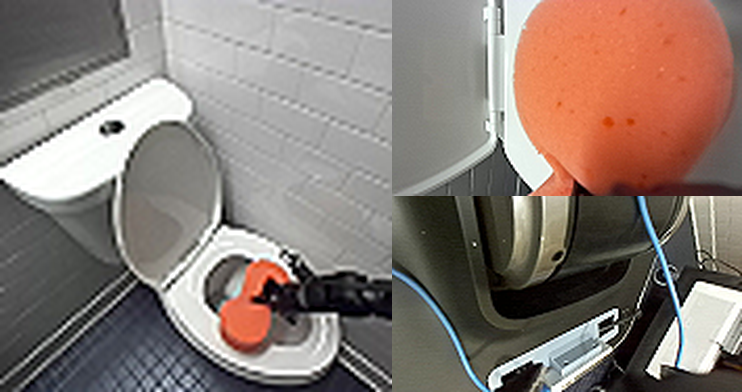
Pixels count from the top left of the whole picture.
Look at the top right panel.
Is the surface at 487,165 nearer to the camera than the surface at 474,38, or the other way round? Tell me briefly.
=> Should be the surface at 474,38.
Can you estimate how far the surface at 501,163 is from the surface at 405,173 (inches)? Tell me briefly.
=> My estimate is 19.7 inches.
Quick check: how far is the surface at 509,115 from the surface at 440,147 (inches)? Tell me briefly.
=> Around 4.7 inches.
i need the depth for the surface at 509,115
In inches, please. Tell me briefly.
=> Around 12.3 inches.
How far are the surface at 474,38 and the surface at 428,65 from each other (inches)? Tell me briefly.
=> That's roughly 3.1 inches.
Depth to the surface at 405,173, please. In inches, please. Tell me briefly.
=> Roughly 10.4 inches.
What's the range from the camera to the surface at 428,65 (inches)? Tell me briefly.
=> 10.5 inches.
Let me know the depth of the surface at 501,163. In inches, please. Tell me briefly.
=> Roughly 29.1 inches from the viewpoint.
